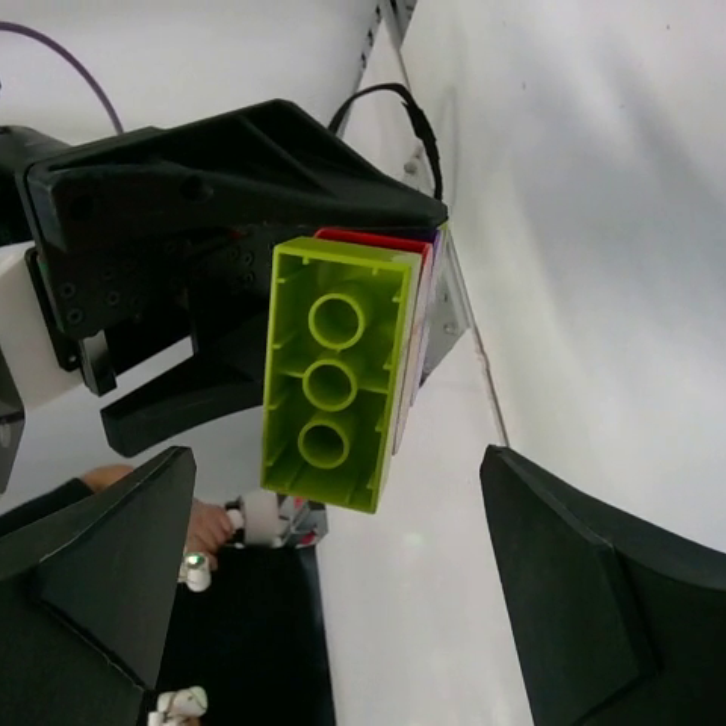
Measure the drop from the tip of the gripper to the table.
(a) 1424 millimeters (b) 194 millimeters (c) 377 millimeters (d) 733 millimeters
b
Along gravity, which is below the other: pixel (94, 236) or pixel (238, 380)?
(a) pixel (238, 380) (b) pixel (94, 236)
a
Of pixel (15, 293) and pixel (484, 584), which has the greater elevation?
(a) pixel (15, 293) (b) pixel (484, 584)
a
